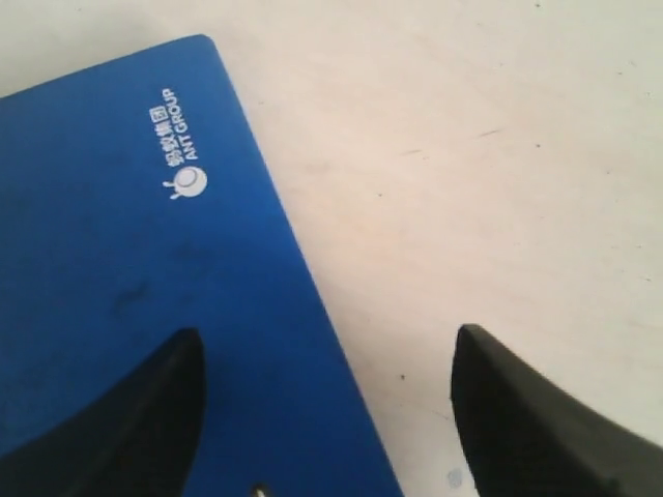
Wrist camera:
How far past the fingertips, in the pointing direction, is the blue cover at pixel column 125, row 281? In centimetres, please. 1.5
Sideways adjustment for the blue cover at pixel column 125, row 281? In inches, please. 2.0 left
